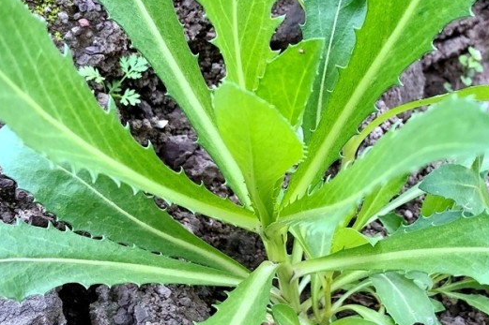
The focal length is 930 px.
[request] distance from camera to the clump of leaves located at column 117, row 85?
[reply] About 37.9 cm.
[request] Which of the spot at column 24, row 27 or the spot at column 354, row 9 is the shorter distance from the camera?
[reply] The spot at column 24, row 27.
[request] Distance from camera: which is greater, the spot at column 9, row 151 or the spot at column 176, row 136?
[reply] The spot at column 176, row 136.
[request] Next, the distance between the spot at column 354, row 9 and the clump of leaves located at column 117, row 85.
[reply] About 10.5 cm.
